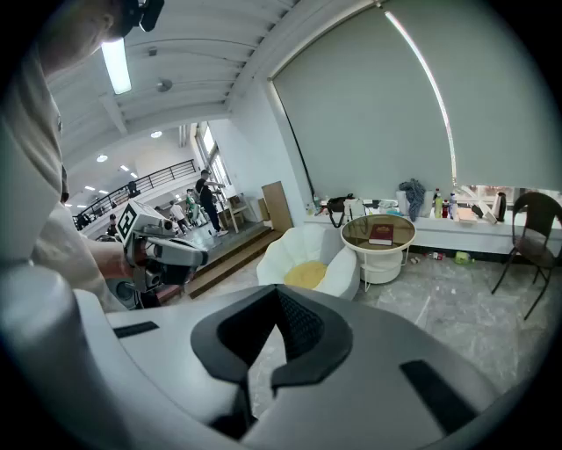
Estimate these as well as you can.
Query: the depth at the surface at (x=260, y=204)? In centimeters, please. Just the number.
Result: 286.3
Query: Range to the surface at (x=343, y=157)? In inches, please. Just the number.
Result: 56.2
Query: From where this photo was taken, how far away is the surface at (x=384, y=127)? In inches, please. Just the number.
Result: 37.0
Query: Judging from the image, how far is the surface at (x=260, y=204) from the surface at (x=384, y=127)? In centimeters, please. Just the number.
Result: 247.2
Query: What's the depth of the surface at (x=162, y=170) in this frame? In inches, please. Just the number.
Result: 193.0
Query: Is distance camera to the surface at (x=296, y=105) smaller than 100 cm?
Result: No.
